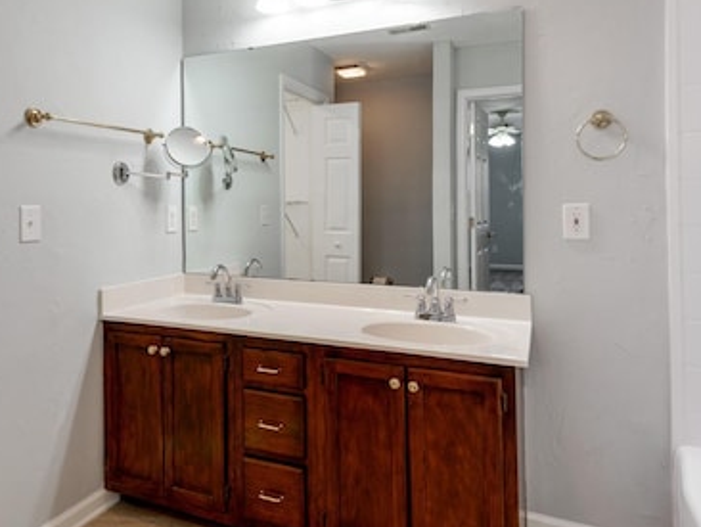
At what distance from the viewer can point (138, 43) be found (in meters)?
2.22

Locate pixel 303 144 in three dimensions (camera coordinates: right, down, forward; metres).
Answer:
(-0.21, -0.51, 2.38)

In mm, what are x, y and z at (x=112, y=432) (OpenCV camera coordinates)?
(-926, 647, 2127)

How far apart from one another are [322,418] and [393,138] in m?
1.10

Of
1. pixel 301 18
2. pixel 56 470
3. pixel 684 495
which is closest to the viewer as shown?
pixel 684 495

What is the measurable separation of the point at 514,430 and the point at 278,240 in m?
1.24

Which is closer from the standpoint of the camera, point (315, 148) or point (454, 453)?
point (454, 453)

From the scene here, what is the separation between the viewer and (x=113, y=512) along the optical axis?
2.15m

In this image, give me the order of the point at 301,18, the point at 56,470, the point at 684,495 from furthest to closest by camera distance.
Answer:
the point at 301,18 > the point at 56,470 > the point at 684,495

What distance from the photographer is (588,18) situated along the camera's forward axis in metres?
1.96

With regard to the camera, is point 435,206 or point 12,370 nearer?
point 12,370

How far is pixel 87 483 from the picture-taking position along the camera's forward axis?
6.85ft

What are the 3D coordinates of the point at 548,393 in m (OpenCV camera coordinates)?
(0.67, 0.44, 2.12)

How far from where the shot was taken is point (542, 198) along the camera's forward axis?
2.06 m

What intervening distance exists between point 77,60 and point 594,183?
187 cm

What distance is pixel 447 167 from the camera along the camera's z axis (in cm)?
218

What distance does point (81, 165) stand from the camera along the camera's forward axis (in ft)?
6.38

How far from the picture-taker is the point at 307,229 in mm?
2405

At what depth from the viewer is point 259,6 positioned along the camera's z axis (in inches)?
89.6

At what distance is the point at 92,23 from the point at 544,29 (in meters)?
1.65

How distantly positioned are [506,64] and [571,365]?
1.07 m

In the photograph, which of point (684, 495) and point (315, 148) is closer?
point (684, 495)

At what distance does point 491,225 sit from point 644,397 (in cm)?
73
